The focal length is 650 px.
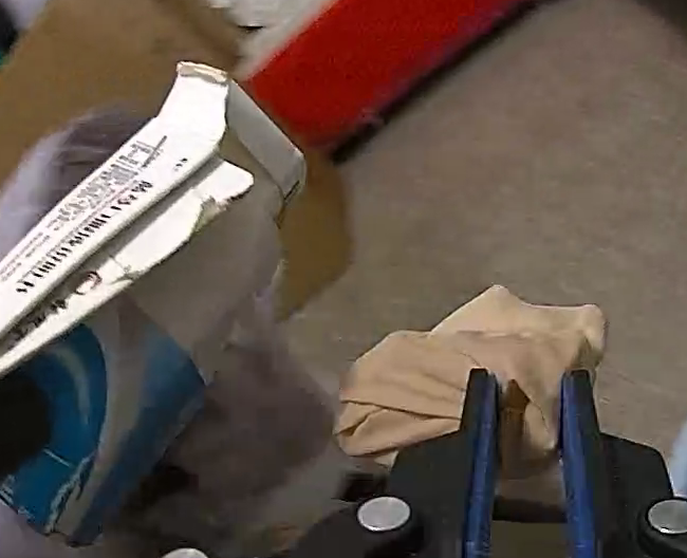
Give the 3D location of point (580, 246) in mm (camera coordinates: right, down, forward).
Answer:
(370, -50, 972)

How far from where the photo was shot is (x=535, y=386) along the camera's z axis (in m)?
0.127

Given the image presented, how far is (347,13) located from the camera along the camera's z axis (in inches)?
55.39

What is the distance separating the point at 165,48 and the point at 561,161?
827 mm

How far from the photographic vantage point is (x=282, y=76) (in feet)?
4.909

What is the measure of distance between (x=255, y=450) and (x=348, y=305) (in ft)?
3.067

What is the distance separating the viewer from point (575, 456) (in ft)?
0.305

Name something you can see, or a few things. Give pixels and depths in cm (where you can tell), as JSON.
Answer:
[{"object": "red box", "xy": [421, 0], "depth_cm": 138.9}, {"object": "crumpled beige cloth", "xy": [474, 354]}, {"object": "cardboard box", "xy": [125, 74], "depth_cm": 111.5}]

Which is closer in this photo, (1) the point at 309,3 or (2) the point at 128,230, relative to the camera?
(2) the point at 128,230

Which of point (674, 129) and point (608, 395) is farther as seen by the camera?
point (674, 129)

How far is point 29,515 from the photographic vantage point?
0.126 meters

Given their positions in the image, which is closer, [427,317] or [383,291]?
[427,317]

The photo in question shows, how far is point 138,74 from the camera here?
1118mm

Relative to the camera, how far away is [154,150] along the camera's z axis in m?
0.154

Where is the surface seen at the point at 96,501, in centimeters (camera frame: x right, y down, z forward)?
(-6.1, 5.1, 14.0)

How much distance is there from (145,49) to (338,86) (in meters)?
0.515

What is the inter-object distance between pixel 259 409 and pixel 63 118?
96.7 centimetres

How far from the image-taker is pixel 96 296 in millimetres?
123
